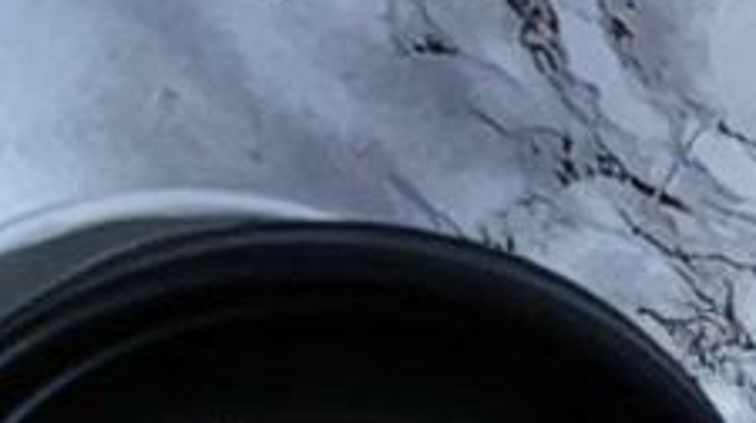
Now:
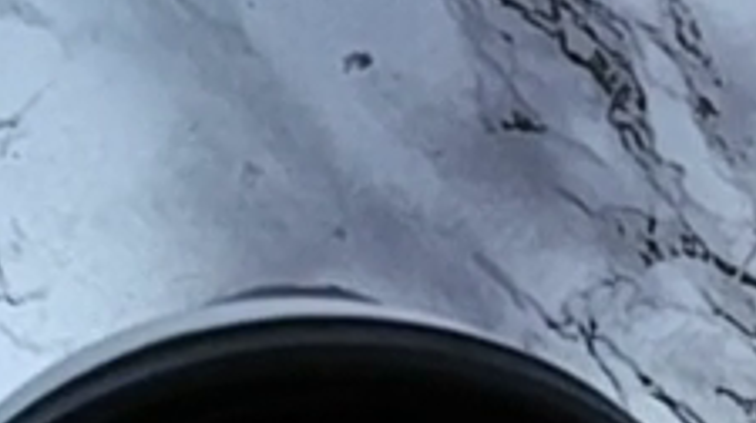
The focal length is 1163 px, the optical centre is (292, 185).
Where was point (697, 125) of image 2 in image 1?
[610, 47]
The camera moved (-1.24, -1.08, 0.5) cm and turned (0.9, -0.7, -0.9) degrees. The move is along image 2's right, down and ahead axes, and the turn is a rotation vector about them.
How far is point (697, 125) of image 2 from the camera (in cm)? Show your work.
In image 1: (610, 47)
Lens distortion: too large to triangulate
Depth ≈ 21.0 cm
